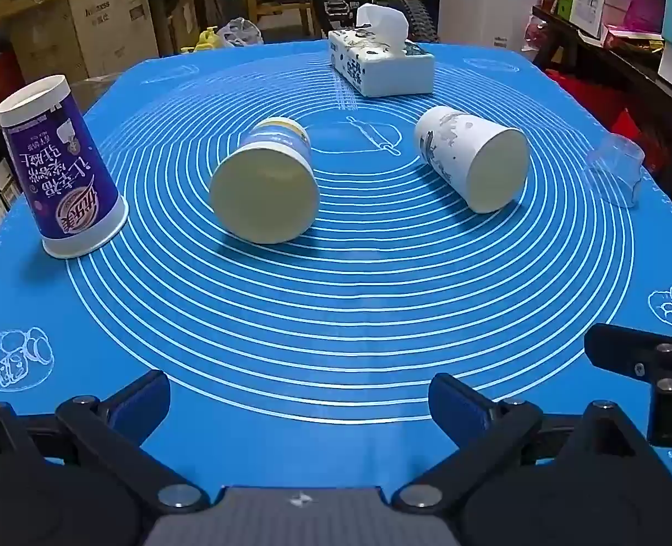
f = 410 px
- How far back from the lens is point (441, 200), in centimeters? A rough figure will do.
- 31 centimeters.
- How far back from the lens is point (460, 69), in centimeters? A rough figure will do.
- 52 centimeters.
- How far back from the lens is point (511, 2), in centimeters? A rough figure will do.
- 118 centimeters.
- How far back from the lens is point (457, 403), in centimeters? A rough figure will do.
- 12 centimeters.
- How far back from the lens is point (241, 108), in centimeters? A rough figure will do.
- 43 centimeters.
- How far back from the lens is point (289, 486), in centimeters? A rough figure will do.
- 17 centimeters.
